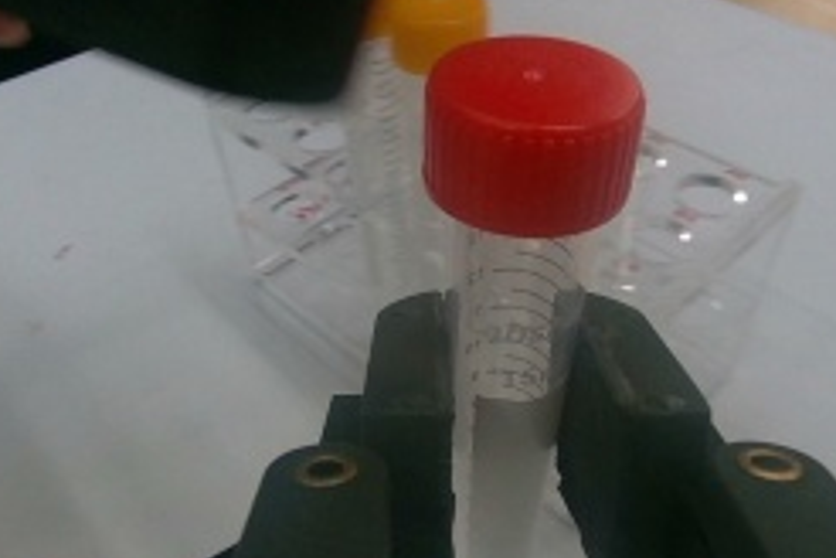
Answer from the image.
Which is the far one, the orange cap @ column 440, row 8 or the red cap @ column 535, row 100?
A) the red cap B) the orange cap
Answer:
B)
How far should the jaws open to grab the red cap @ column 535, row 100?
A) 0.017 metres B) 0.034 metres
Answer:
A)
